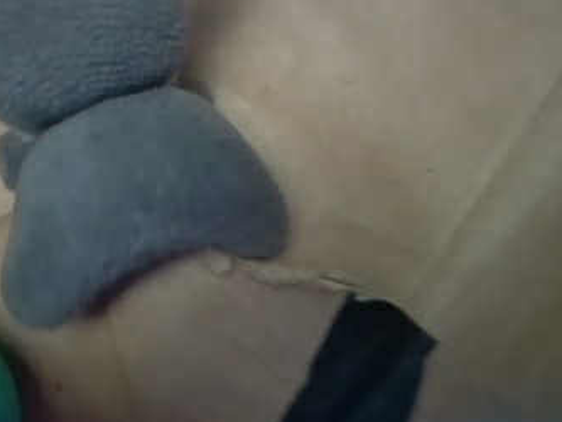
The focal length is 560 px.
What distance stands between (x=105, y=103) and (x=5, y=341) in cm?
6.3

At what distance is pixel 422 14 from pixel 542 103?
0.034 m

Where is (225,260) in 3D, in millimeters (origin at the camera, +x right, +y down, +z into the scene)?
(-12, 11, 123)

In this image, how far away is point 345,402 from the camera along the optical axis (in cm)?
12.8

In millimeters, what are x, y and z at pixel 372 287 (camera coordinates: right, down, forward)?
(21, 17, 129)

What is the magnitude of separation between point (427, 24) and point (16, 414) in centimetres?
12.4

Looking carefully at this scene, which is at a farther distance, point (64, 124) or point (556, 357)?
point (556, 357)

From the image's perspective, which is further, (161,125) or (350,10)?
(350,10)

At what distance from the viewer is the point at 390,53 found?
0.130 meters

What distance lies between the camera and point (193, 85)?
124mm

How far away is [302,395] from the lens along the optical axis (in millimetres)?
127

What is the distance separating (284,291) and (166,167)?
4.6 cm

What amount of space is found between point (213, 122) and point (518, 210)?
0.248ft

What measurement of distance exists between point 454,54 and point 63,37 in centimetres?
8.5

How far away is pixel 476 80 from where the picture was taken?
0.132 meters

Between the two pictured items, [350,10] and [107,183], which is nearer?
[107,183]

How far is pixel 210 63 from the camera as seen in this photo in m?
0.125

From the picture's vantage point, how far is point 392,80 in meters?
0.130

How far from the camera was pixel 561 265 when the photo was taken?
13.3 centimetres

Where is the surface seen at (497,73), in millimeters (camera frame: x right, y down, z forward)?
(48, -31, 133)

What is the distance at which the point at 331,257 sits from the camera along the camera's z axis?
12.8 centimetres
